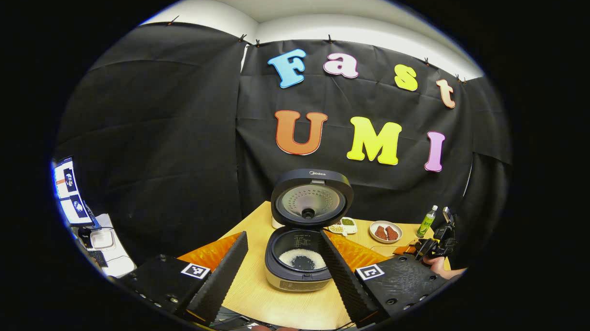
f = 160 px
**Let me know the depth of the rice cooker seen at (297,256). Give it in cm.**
42.4 cm

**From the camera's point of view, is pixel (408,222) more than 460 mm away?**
yes

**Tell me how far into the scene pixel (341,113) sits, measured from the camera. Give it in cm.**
83.0 cm

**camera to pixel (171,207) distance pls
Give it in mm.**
594 mm

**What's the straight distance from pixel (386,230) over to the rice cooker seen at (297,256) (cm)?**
49.9 cm

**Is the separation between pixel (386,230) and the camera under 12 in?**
no

